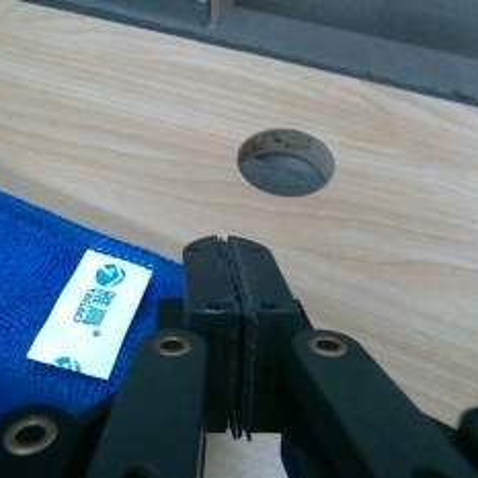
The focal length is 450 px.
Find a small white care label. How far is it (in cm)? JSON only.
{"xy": [81, 337], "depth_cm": 16.4}
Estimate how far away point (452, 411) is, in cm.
15.7
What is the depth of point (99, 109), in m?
0.260
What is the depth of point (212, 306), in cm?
8.1
